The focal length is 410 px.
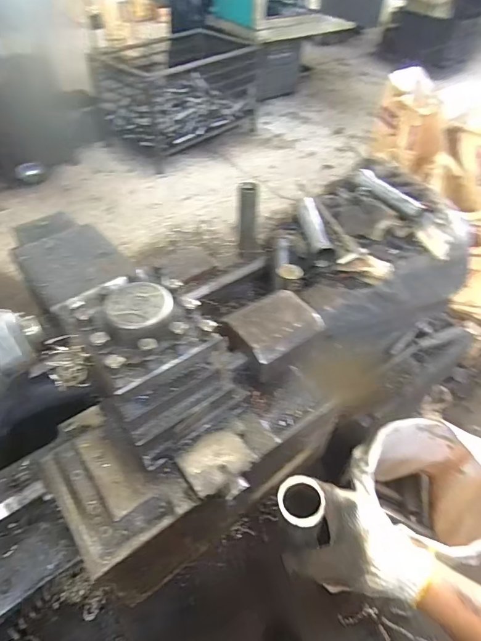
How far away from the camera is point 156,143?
2623mm

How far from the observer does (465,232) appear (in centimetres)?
102.2

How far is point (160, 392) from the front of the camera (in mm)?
567

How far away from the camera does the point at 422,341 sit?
3.823ft

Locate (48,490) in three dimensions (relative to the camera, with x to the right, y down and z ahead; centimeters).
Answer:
(-27.8, 24.6, 58.9)

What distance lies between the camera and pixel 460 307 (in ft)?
4.601

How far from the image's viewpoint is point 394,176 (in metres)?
1.081

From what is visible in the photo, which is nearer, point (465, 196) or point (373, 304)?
point (373, 304)

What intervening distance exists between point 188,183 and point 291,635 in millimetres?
2452

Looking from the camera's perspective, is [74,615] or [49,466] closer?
[49,466]

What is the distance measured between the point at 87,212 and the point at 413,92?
73.75 inches

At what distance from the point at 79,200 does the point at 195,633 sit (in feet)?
7.713

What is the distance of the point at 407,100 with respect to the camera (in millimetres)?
1914

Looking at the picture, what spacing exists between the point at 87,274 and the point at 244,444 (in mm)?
446

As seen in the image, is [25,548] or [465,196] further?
[465,196]

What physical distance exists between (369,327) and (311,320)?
30.6 cm

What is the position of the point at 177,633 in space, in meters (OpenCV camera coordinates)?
(-0.181, 0.906, 1.179)

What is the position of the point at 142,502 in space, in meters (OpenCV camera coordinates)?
(-0.136, 0.254, 0.567)

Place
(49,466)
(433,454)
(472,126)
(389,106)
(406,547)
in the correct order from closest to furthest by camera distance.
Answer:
(49,466) < (406,547) < (433,454) < (472,126) < (389,106)

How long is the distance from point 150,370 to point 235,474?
8.09 inches

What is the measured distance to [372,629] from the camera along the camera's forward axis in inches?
46.40

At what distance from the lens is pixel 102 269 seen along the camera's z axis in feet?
2.634

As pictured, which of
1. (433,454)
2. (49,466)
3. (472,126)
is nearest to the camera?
(49,466)
